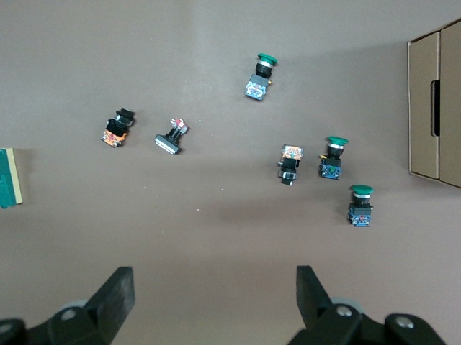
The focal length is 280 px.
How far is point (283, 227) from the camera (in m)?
0.589
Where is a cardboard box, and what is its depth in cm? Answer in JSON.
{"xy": [434, 53], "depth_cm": 44.2}
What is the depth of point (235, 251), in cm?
60.6
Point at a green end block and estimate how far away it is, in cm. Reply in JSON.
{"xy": [263, 57], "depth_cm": 50.1}
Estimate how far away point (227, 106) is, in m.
0.548
